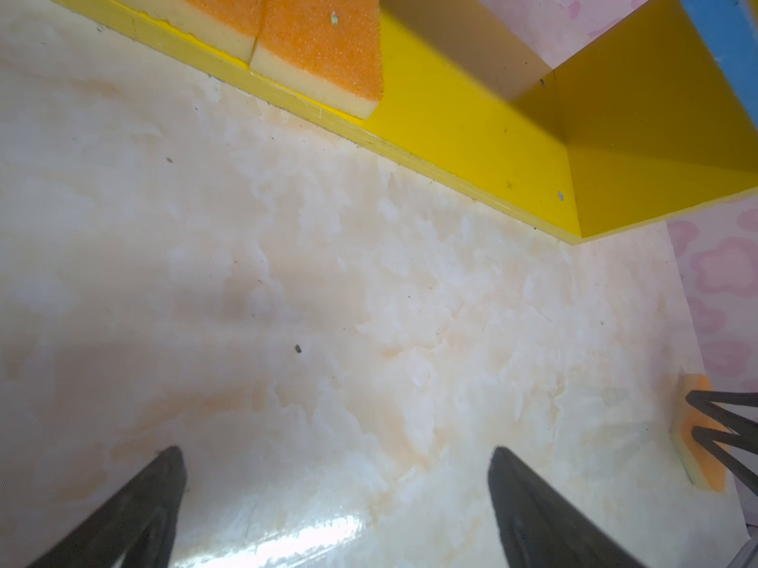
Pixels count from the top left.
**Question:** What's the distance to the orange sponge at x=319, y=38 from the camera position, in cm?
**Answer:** Around 16.2 cm.

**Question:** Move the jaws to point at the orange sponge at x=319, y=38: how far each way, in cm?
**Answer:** 0.5 cm left and 12.0 cm up in the gripper frame.

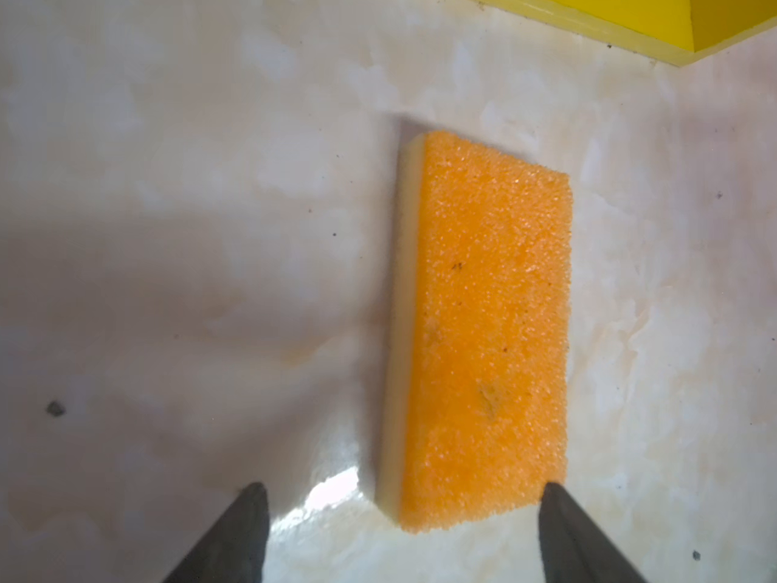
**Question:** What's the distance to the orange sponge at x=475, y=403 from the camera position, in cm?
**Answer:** Around 13.5 cm.

